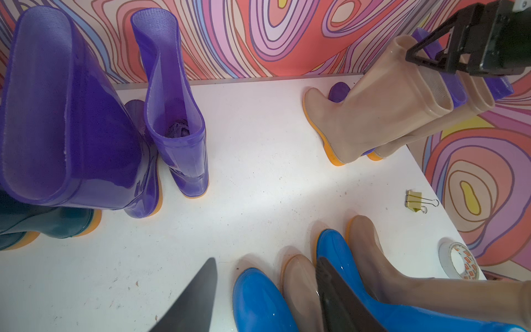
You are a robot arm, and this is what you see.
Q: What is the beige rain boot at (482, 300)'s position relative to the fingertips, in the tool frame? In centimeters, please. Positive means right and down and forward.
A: 25.9, 15.0, 6.7
